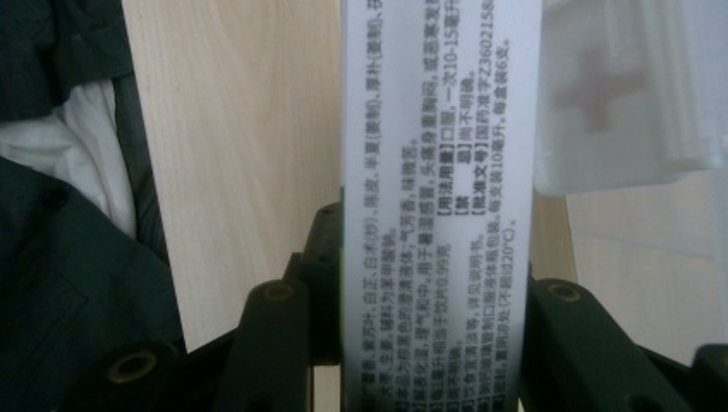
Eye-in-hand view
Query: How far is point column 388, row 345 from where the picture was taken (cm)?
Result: Estimated at 6.6 cm.
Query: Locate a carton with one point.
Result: column 442, row 196
